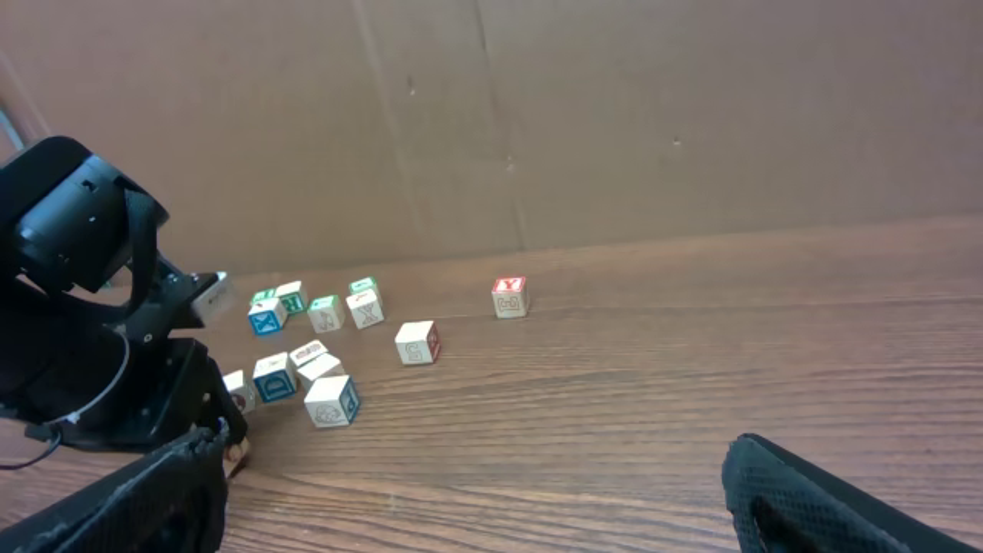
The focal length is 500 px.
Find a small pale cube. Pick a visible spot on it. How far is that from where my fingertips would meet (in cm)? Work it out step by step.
Where the fingertips would meet: at (486, 457), depth: about 9.5 cm
Small pale cube: at (332, 401), depth: about 39.4 cm
Forward = object depth - fingertip depth = 39.4 - 9.5 = 29.9 cm
Right of the fingertips: about -12.2 cm
Down from the fingertips: about 6.6 cm
Straight-line distance = sqrt(forward^2 + right^2 + down^2) = sqrt(29.9^2 + (-12.2)^2 + 6.6^2) = 33.0 cm
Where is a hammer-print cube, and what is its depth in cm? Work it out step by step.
Pixel: (510, 294)
Opposite edges: (508, 279), (513, 317)
Span in the image = sqrt((513 - 508)^2 + (317 - 279)^2) = 38 px
Real span: about 3.9 cm
Distance from the camera = focal length * real span / span in the image = 500 * 3.9 / 38 = 51.3 cm
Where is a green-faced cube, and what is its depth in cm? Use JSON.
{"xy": [292, 292], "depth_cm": 61.1}
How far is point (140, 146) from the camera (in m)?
0.77
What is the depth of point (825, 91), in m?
0.49
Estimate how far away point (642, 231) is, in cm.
60.3
